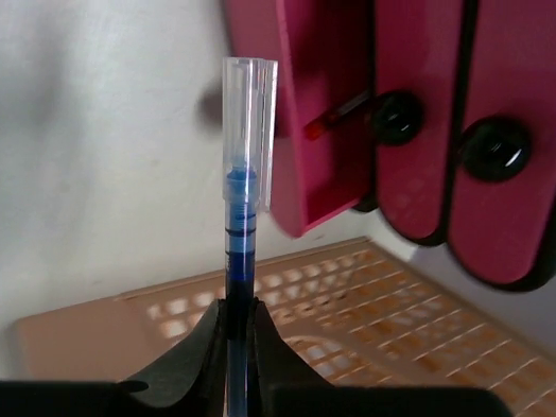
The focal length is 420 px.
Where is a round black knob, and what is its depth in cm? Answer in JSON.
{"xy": [496, 145], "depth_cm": 17.7}
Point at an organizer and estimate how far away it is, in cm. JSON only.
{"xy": [361, 317], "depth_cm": 30.8}
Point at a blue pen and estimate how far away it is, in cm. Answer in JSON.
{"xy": [248, 94], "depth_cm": 11.2}
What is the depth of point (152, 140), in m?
0.25
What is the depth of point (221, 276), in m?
0.33
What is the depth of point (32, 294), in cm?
25.8
